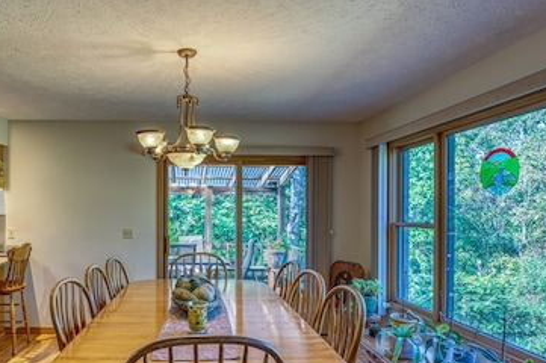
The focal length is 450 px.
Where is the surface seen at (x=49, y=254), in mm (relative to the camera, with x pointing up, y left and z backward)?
(-783, 2410, -4453)

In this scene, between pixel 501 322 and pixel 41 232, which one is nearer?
pixel 501 322

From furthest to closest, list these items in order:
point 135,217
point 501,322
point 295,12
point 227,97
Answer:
point 135,217
point 227,97
point 501,322
point 295,12

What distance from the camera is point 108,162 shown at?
15.2 ft

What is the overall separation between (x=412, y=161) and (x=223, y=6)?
2.79 meters

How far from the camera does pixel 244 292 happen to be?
10.3 feet

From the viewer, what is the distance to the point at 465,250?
352 centimetres

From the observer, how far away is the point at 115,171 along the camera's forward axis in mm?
4653

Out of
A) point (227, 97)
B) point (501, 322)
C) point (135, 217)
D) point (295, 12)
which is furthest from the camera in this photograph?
point (135, 217)

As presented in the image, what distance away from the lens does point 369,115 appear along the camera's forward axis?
4838 millimetres

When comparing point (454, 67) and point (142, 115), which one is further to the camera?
point (142, 115)

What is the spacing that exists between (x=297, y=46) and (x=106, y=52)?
3.73ft

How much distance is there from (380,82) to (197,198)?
230 cm

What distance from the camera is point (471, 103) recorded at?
329 cm

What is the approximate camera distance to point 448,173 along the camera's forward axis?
3.75 m

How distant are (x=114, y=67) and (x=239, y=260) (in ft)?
8.86

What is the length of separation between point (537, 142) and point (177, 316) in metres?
2.34

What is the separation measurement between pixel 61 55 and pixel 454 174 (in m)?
2.95

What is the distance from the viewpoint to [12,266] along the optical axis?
148 inches

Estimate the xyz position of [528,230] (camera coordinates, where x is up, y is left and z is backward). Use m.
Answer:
(-0.31, -1.50, -2.95)

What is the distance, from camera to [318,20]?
241 cm

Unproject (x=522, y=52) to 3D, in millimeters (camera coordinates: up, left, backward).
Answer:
(712, -1373, -2876)

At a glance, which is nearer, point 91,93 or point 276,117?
point 91,93
